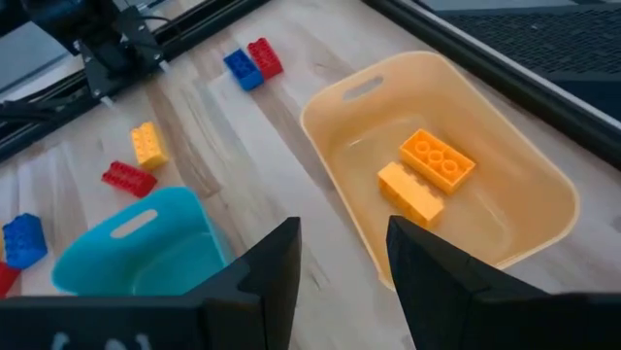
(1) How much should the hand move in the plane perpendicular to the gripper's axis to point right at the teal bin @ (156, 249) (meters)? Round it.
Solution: I'd say 0.18 meters left and 0.13 meters down.
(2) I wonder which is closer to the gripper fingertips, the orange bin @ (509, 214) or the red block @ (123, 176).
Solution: Closer one's the orange bin.
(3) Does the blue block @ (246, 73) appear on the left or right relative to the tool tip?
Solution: It's left for the blue block @ (246, 73).
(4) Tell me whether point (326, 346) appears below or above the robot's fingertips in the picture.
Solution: Point (326, 346) appears below the robot's fingertips in the picture.
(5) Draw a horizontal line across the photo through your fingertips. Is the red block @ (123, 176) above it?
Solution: Yes.
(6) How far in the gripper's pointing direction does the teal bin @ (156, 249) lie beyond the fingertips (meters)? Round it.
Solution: The teal bin @ (156, 249): 0.18 meters.
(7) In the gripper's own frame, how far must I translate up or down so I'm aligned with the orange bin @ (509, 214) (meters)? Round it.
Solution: Go 0.07 meters down.
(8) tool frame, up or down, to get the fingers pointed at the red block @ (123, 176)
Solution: For pointing at the red block @ (123, 176), the required vertical shift in the gripper's own frame is down.
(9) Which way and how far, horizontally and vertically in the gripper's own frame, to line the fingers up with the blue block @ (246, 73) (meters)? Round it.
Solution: Move the gripper 0.10 meters left and 0.04 meters up.
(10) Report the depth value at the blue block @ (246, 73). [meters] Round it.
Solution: About 0.43 meters.
